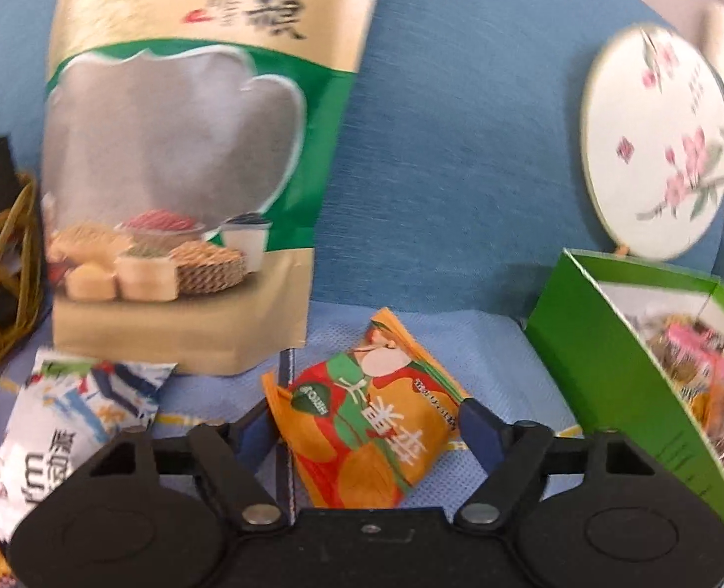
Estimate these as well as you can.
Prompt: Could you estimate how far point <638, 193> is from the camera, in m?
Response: The camera is 0.218 meters from point <638, 193>.

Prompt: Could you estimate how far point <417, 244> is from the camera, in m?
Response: The camera is 0.225 meters from point <417, 244>.

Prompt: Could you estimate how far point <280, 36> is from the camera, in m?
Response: The camera is 0.127 meters from point <280, 36>.

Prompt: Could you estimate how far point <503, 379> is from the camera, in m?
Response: The camera is 0.198 meters from point <503, 379>.

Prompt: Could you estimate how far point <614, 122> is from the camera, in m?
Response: The camera is 0.192 meters from point <614, 122>.

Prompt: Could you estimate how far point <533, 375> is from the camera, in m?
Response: The camera is 0.203 meters from point <533, 375>.

